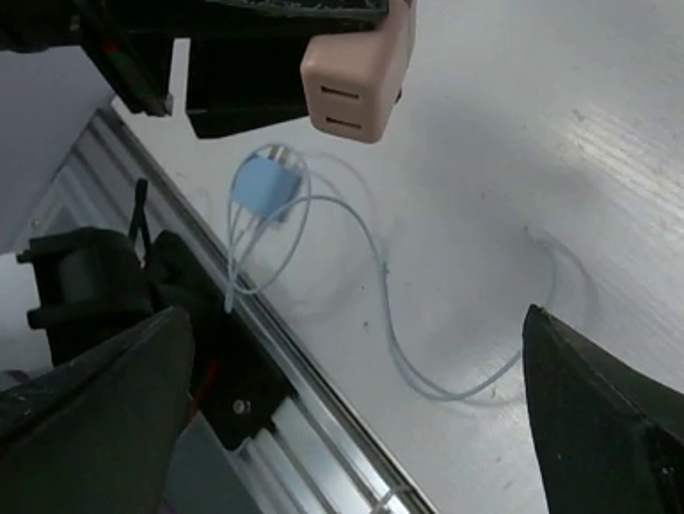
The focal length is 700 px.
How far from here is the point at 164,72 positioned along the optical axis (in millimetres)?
242

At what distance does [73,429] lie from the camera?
0.097m

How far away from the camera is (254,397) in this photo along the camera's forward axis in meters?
0.516

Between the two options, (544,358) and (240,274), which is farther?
(240,274)

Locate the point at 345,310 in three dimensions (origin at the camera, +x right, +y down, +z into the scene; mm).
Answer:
(3, 38, 498)

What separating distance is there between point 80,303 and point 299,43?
0.258 meters

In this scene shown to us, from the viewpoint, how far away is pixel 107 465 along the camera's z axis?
109mm

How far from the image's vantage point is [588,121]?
0.419m

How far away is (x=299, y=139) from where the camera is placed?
0.560 m

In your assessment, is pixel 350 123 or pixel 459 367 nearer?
pixel 350 123

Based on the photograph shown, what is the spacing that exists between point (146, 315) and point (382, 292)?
0.521 feet

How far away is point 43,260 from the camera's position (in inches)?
17.76

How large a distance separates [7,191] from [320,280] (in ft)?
1.320

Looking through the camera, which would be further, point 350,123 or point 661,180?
point 661,180

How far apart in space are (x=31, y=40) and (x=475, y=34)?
0.318 m

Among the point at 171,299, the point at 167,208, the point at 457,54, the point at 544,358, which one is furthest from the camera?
the point at 167,208

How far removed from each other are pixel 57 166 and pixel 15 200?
0.183 ft

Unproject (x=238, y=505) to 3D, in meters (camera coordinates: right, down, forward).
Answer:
(-0.075, 0.181, 0.516)

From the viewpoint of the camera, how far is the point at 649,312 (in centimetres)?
37.6

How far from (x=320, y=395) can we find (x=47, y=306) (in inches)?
7.40

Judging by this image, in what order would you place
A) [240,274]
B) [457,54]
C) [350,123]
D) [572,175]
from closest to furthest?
[350,123] < [572,175] < [457,54] < [240,274]

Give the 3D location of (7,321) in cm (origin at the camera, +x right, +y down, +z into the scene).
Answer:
(-20.0, 3.8, 42.9)

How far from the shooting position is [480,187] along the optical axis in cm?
45.4
